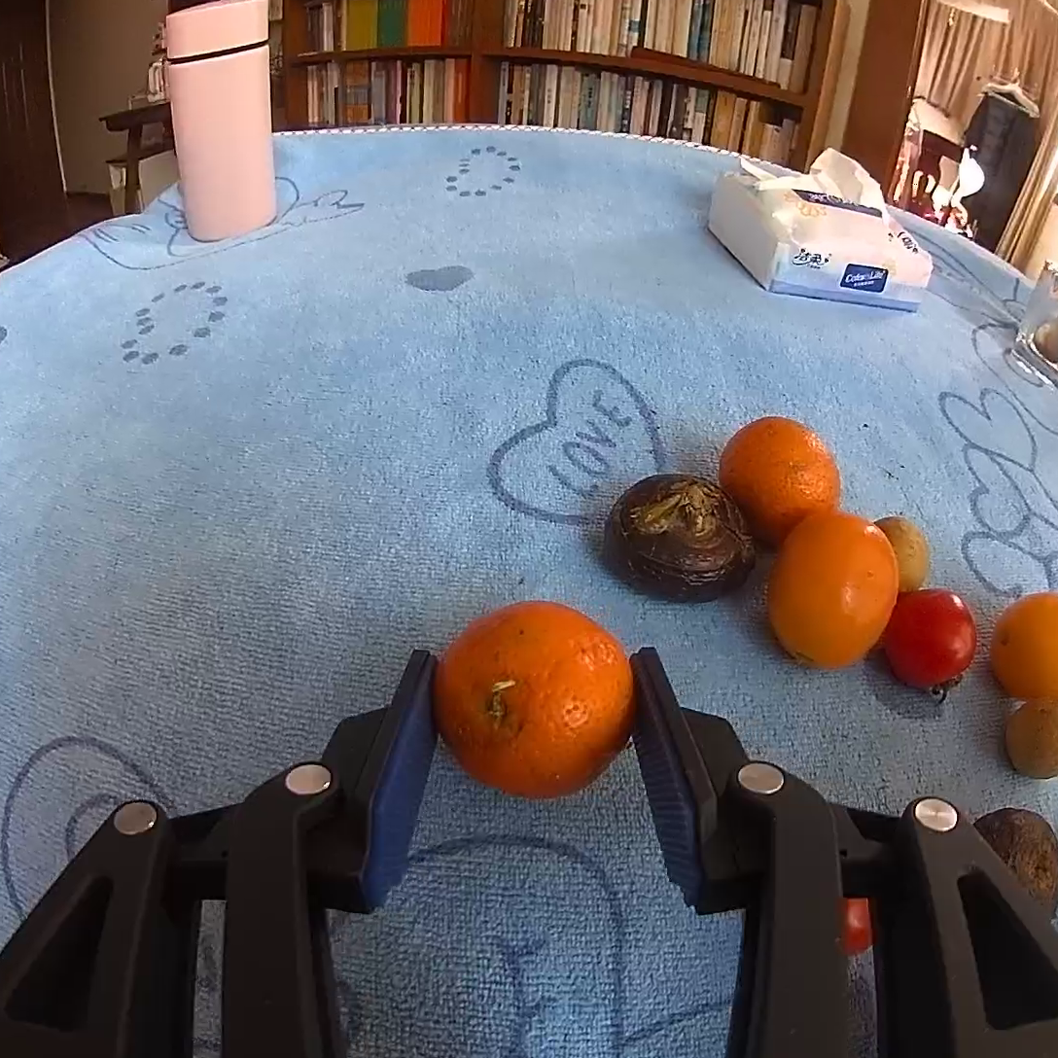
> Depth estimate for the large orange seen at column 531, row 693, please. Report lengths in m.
That's 0.097 m.
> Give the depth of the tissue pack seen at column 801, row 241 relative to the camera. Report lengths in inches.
Close to 10.8 in.
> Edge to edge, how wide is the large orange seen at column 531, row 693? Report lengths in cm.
roughly 3.6 cm
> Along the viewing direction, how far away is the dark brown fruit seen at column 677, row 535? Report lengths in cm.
I'd say 14.9 cm.
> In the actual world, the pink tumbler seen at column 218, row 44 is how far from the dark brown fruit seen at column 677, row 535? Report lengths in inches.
That's roughly 13.5 in.
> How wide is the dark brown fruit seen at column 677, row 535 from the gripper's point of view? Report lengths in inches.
roughly 1.6 in
